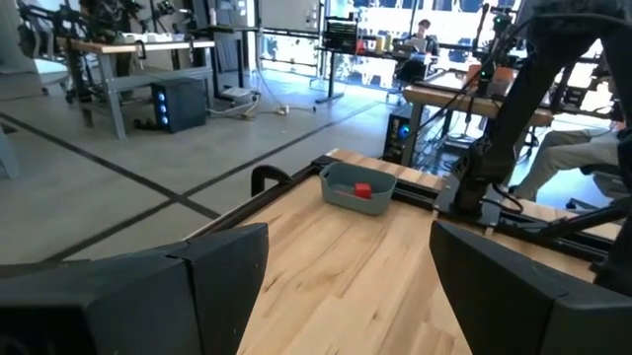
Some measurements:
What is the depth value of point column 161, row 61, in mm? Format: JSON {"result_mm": 3691}
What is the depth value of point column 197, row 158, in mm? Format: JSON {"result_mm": 2840}
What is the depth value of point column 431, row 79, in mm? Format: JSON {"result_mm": 2144}
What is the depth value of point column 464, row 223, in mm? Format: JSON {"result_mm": 649}
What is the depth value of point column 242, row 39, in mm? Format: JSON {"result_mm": 4331}
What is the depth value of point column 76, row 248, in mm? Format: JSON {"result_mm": 1726}
